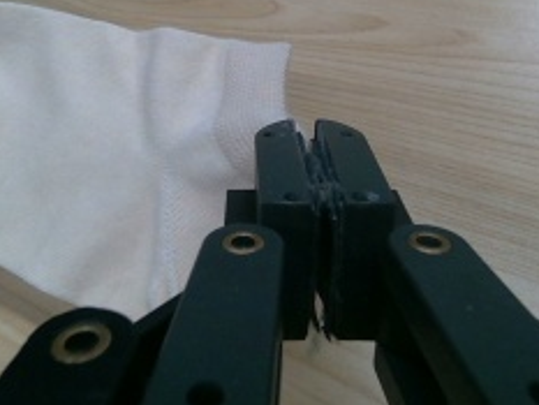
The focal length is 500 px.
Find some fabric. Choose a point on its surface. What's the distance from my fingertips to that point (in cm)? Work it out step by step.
Where the fingertips would meet: at (304, 174), depth ~ 11.2 cm
Fabric: at (35, 130), depth ~ 17.2 cm
Forward = object depth - fingertip depth = 17.2 - 11.2 = 6.0 cm
Right of the fingertips ~ -8.8 cm
Down from the fingertips ~ -1.1 cm
Distance = sqrt(forward**2 + right**2 + down**2) = sqrt(6.0**2 + (-8.8)**2 + (-1.1)**2) = 10.7 cm
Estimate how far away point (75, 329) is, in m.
0.059
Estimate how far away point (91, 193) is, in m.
0.161
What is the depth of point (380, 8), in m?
0.222
